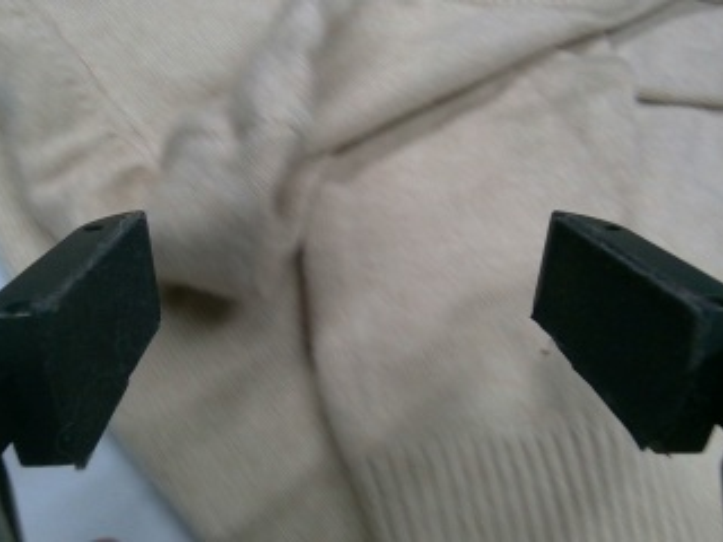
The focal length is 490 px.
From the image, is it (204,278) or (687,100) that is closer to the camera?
(204,278)

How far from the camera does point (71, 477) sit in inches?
4.20

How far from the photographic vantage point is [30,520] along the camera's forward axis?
100 mm

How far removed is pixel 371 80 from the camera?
17.7 cm

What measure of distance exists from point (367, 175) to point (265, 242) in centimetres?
5.0

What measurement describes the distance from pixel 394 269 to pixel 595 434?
66mm

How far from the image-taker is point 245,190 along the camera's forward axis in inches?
5.18

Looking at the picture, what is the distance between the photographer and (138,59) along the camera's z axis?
7.22 inches

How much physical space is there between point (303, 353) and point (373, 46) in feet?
0.396

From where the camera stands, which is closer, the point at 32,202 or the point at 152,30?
the point at 32,202

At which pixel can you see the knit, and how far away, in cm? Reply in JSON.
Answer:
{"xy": [432, 136], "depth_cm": 18.1}

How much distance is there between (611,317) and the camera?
0.289ft

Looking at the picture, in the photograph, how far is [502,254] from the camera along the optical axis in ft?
0.505

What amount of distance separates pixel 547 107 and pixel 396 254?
0.101 meters

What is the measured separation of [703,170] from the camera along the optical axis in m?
0.199

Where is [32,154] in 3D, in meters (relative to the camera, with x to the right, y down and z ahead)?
(-0.103, -0.037, 0.145)

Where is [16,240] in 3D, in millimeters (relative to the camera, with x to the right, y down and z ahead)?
(-100, -9, 134)

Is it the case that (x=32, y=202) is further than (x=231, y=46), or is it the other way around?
(x=231, y=46)
